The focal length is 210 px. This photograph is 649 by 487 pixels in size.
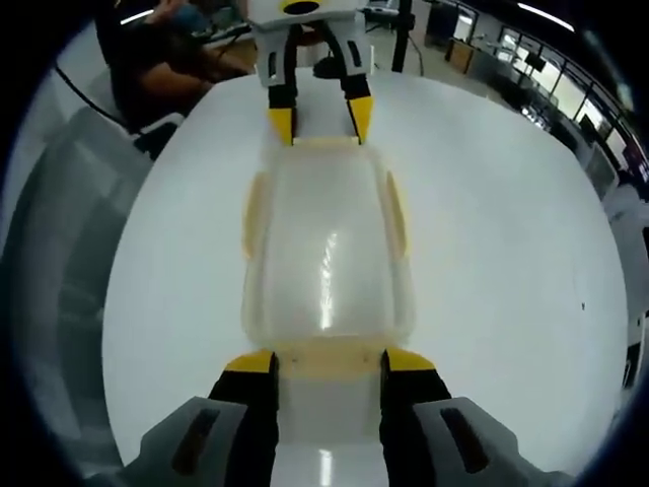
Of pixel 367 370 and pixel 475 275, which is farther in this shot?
pixel 475 275

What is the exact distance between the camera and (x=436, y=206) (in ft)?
0.570

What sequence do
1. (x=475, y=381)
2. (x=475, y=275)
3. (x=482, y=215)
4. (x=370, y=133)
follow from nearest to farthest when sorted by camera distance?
(x=475, y=381)
(x=475, y=275)
(x=482, y=215)
(x=370, y=133)

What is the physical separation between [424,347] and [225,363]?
138 mm

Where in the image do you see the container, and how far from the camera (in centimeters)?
(325,254), 14.7 centimeters

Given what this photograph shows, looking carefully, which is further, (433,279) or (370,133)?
(370,133)

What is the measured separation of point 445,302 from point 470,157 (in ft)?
0.635

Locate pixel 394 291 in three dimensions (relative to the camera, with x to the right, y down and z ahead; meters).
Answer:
(0.046, 0.029, 0.141)

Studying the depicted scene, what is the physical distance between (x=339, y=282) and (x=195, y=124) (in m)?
0.319

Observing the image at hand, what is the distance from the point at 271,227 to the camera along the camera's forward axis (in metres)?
0.156

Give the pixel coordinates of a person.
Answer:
[162,51]

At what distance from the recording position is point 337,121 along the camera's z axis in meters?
0.226

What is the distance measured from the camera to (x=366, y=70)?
0.445ft

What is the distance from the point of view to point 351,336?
0.411ft

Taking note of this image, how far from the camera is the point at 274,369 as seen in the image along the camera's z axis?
86 mm

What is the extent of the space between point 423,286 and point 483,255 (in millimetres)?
73

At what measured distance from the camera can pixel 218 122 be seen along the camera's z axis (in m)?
0.237

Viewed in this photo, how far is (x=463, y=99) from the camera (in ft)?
0.981

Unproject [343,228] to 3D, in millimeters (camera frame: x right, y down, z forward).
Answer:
(11, -15, 154)
